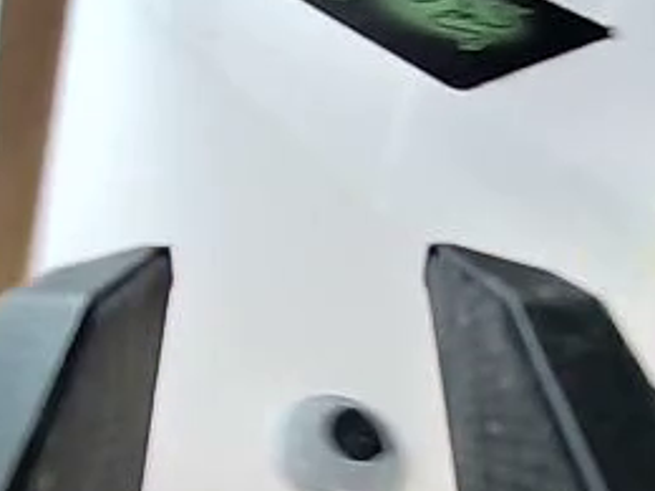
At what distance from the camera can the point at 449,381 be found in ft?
0.294

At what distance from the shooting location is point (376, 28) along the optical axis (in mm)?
687

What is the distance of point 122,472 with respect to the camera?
77 mm

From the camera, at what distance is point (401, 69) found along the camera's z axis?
25.08 inches

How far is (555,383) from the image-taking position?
0.066 metres

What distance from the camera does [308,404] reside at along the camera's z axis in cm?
35.2

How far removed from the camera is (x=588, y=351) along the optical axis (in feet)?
0.226

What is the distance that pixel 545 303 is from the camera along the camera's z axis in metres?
0.074

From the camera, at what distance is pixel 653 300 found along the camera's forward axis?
1.508 feet
